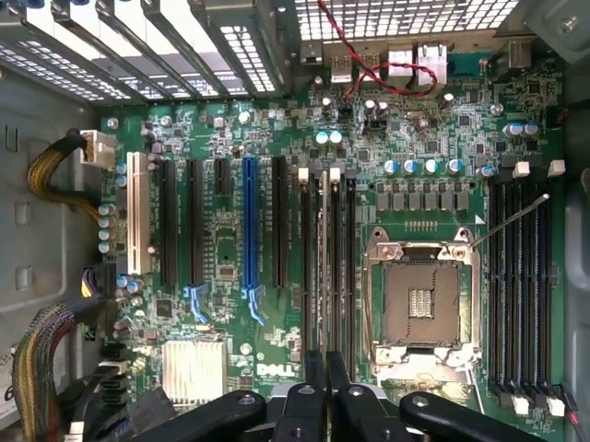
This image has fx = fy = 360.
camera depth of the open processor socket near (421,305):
24.5 centimeters
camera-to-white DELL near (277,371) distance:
25.8 centimeters
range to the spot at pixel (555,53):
23.0 centimeters
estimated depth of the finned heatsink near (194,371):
25.5 centimeters
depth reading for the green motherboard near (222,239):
26.2 centimeters
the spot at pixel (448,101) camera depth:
23.4 centimeters
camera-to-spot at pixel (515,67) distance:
21.6 centimeters
